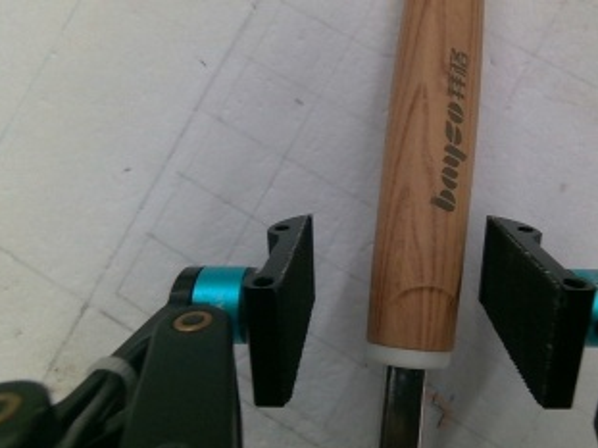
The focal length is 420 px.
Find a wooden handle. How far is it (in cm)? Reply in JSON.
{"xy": [435, 99], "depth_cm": 9.7}
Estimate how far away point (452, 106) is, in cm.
9.7
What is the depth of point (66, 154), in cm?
12.4
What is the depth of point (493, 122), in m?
0.116
